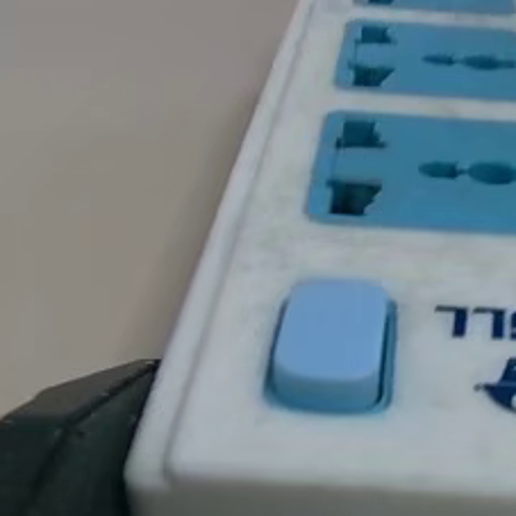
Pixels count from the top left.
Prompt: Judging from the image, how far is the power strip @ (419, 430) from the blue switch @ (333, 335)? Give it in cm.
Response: Roughly 1.4cm.

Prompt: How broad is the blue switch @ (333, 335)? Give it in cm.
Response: Around 1.2cm across.

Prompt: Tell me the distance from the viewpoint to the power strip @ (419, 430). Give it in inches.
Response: I'd say 3.6in.

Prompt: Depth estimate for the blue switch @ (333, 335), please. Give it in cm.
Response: 9.7cm.

